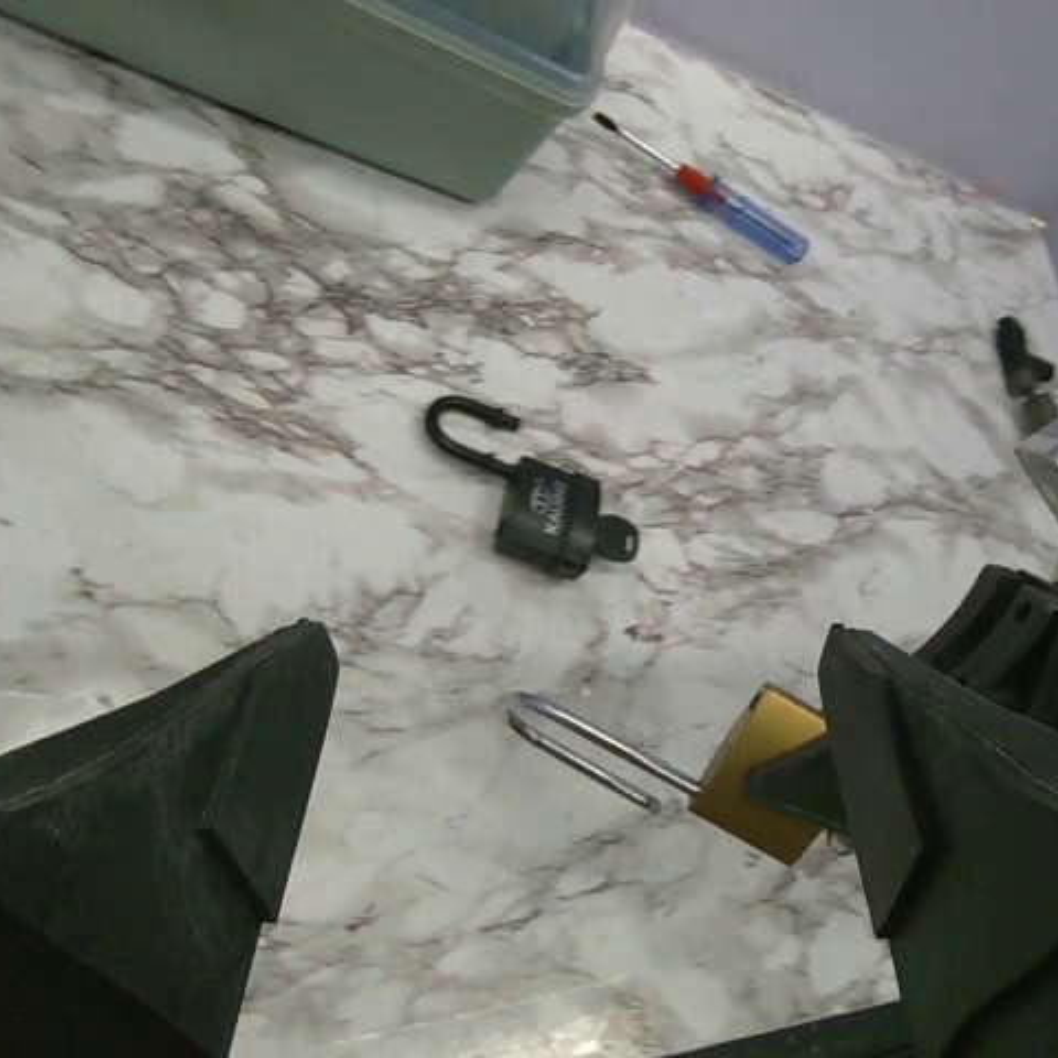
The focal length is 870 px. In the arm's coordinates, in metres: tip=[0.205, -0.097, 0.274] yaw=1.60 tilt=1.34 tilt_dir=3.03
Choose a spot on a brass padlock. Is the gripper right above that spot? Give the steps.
Brass padlock: pixel (776, 721)
Spot straight below the gripper: (276, 811)
Gap right in the picture ≈ 0.138 m
Gap up in the picture ≈ 0.023 m
Picture right, in the arm's axes = (cos(yaw), sin(yaw)) = (cos(1.60), sin(1.60)) = (-0.029, 1.000)
Picture up, in the arm's axes = (-sin(yaw), cos(yaw)) = (-1.000, -0.029)
Move = gap right × picture right + gap up × picture up = 0.138 × (-0.029, 1.000) + 0.023 × (-1.000, -0.029) = (-0.027, 0.137) m
New position = tip + move = (0.205, -0.097) + (-0.027, 0.137) = (0.178, 0.040) m
Distance to move = √((-0.027)² + 0.137²) = 0.140 m
Lined up (within 0.02 m)? 0.140 ≥ 0.02, so no
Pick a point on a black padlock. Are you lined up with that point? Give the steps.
Black padlock: pixel (552, 527)
Spot straight below the gripper: (276, 811)
Gap right in the picture ≈ 0.109 m
Gap up in the picture ≈ 0.145 m
Picture right, in the arm's axes = (cos(yaw), sin(yaw)) = (cos(1.60), sin(1.60)) = (-0.029, 1.000)
Picture up, in the arm's axes = (-sin(yaw), cos(yaw)) = (-1.000, -0.029)
Move = gap right × picture right + gap up × picture up = 0.109 × (-0.029, 1.000) + 0.145 × (-1.000, -0.029) = (-0.148, 0.105) m
New position = tip + move = (0.205, -0.097) + (-0.148, 0.105) = (0.057, 0.008) m
Distance to move = √((-0.148)² + 0.105²) = 0.181 m
Lined up (within 0.02 m)? 0.181 ≥ 0.02, so no
